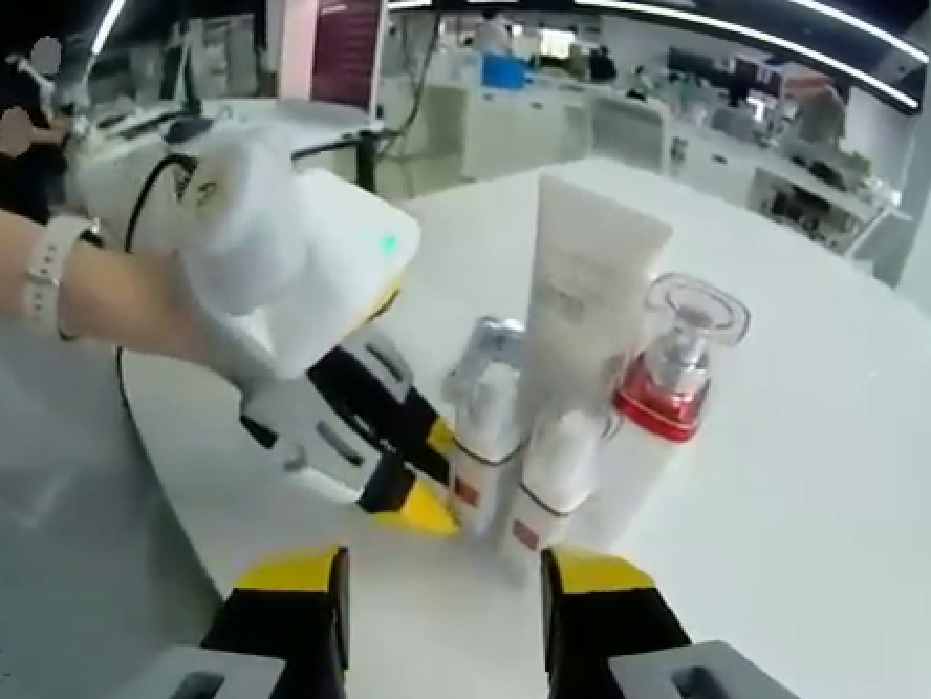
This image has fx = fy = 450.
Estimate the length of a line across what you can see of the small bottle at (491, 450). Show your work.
Real size ≈ 2.5 cm
Opposite edges: (456, 446), (515, 453)
Size in the image = √((515 − 456)² + (453 − 446)²) = 59 px
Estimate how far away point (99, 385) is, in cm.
32.3
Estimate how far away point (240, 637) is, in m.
0.061
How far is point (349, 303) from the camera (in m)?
0.130
